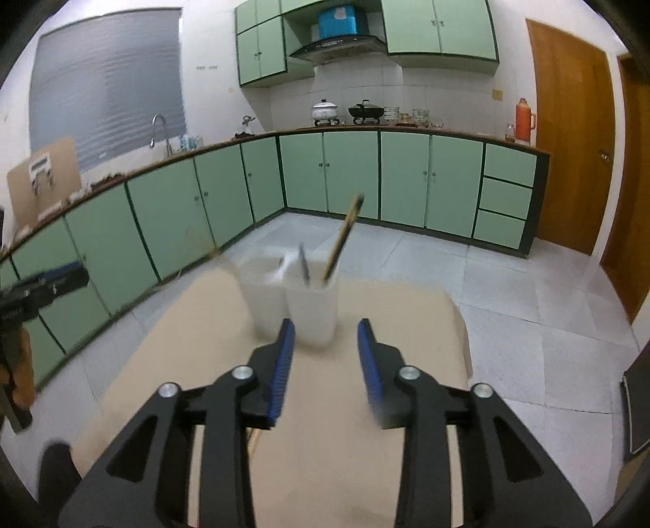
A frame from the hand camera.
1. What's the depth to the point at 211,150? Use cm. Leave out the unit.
145
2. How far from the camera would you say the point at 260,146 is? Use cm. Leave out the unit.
185
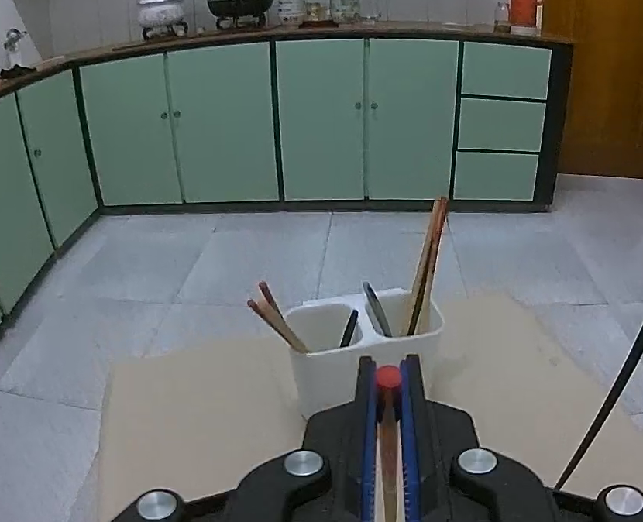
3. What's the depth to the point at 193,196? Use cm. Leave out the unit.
210
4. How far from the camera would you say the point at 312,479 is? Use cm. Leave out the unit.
8
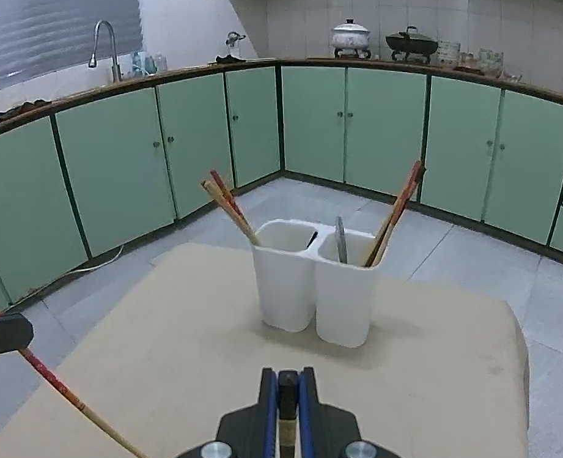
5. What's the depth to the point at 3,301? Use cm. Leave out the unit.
124
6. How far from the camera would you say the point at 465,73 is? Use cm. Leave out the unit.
149
